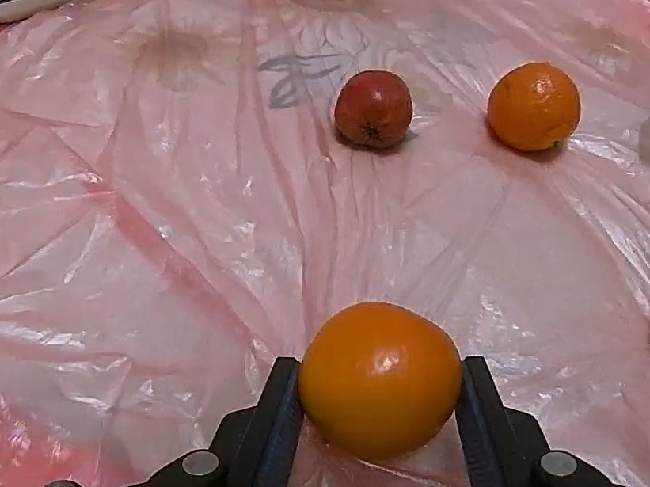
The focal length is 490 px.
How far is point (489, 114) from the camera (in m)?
0.22
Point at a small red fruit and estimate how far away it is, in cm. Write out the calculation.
Location: (374, 103)
Endpoints: (336, 100), (412, 116)
Apparent span = sqrt((412 - 336)^2 + (116 - 100)^2) = 78 px
Real span: about 3.2 cm
Depth = focal length * real span / apparent span = 490 * 3.2 / 78 = 20.1 cm
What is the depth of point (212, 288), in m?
0.15
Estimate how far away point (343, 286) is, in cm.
15.9
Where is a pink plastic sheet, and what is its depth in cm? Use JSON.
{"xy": [111, 203], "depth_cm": 15.6}
